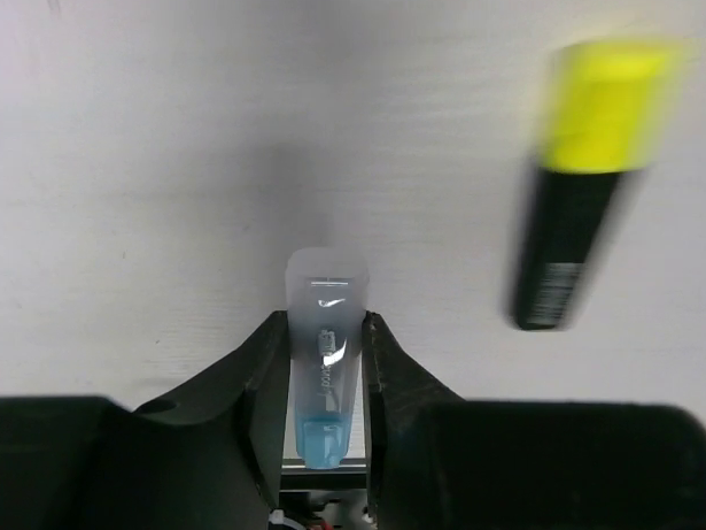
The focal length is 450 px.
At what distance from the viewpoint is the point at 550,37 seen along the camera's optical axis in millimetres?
132

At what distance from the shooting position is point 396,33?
13.0cm

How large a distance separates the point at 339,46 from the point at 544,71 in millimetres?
63

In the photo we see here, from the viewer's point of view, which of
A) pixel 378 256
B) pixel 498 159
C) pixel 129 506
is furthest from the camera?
pixel 378 256

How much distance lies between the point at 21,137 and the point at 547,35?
16.7 centimetres

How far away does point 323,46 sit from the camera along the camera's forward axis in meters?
0.131

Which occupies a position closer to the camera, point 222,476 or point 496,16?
point 222,476

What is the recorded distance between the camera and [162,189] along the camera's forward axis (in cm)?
15.8

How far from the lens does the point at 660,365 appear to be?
22.5 centimetres

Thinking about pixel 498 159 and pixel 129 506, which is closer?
pixel 129 506

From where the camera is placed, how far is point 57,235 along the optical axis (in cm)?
16.8

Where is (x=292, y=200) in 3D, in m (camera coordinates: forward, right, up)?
(0.162, -0.022, 0.023)

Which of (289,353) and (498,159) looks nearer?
(289,353)

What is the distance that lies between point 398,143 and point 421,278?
0.196ft

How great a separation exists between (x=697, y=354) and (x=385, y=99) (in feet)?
0.659

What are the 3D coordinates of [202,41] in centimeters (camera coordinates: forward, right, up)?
(13.0, -4.4, 6.5)

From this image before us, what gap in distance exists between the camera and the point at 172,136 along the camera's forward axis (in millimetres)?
146

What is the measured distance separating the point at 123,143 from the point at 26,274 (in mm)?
78

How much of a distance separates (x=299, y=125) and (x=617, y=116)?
0.313 ft

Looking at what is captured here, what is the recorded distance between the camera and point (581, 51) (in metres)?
0.133

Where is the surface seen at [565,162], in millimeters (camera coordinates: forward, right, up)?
(142, 66, 32)

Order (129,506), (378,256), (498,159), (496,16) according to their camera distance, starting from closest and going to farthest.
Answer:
1. (129,506)
2. (496,16)
3. (498,159)
4. (378,256)

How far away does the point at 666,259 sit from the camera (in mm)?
184
